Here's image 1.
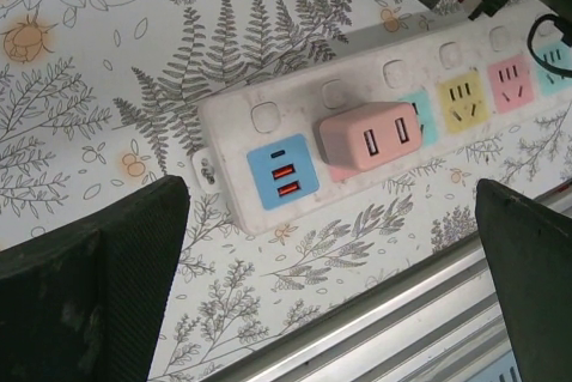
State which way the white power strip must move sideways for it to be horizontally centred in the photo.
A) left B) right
A)
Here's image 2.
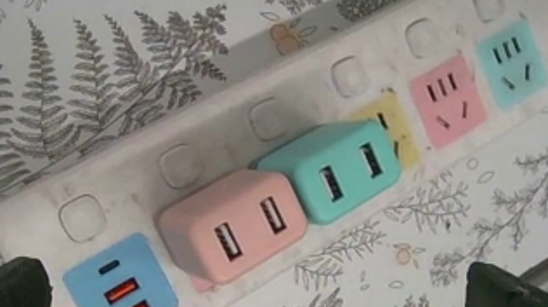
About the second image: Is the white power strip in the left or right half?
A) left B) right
A)
